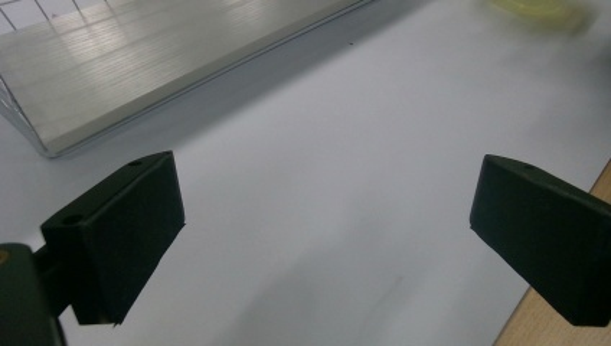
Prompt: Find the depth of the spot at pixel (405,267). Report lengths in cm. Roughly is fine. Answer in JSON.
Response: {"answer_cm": 16}

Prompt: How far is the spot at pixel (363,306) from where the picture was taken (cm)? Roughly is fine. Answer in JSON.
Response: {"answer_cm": 14}

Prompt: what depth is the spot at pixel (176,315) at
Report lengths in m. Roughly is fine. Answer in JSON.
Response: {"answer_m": 0.14}

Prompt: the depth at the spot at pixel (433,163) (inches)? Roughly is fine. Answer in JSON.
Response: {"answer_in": 8}

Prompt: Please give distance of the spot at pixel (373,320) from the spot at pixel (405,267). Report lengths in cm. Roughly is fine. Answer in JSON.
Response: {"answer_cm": 3}

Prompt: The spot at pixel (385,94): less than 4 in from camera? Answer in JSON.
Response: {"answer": false}

